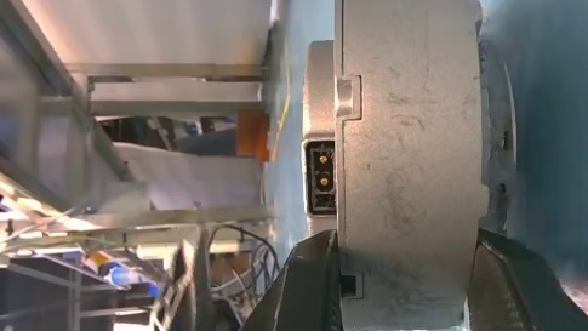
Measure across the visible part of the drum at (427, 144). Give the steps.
Physical size: about 4.7 cm
Edge pixels: (302, 144), (514, 144)
Size in the image = 514 - 302 = 212 px
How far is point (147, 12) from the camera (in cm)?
84.1
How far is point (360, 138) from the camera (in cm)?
8.5
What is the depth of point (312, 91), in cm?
10.1
